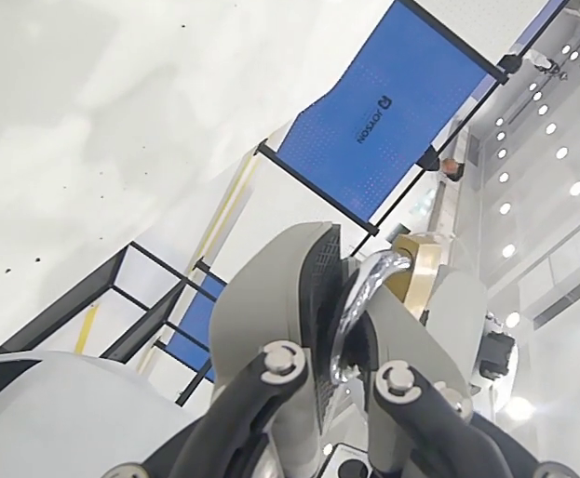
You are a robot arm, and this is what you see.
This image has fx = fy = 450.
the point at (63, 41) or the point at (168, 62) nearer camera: the point at (63, 41)
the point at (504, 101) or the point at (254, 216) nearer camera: the point at (254, 216)
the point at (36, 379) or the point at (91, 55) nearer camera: the point at (91, 55)
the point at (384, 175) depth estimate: 3289 mm
